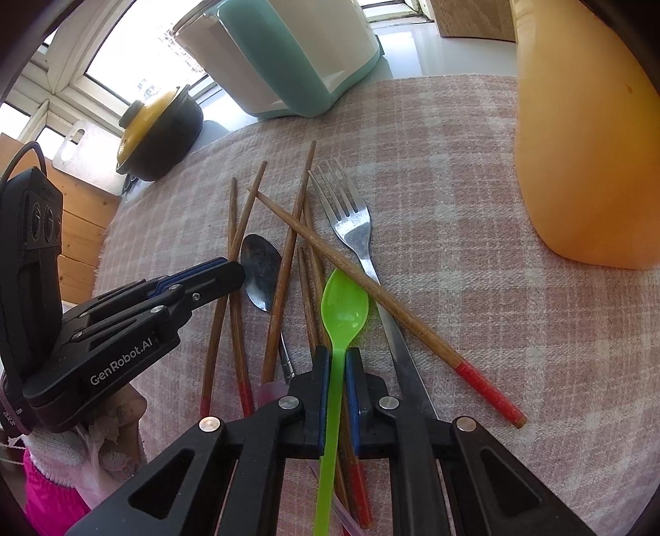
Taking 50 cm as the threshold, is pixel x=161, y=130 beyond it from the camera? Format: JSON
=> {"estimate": false}
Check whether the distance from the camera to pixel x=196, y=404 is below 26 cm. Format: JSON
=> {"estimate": true}
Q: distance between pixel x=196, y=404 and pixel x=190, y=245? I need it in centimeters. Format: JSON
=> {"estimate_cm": 14.3}
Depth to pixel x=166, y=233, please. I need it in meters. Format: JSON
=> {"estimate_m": 0.241}
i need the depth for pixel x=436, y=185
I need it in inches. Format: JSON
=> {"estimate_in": 5.2}
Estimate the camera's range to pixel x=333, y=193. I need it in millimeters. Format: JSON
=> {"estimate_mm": 158}
